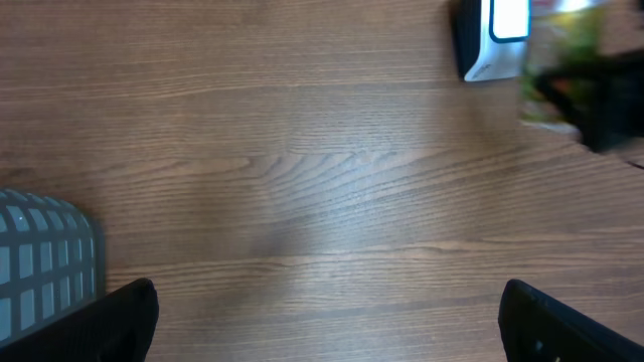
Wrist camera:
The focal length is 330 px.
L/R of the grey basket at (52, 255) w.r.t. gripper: Left
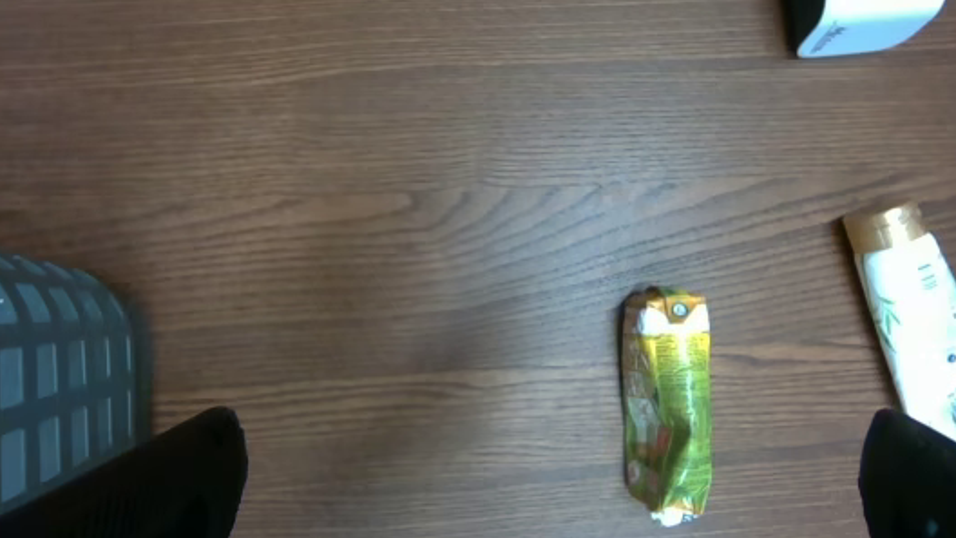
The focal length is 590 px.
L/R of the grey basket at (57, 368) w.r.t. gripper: Left
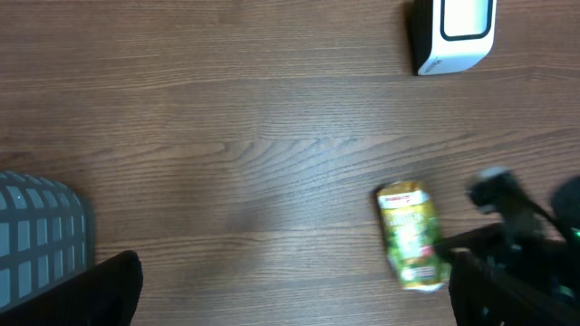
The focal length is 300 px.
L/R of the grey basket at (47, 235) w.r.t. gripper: Left
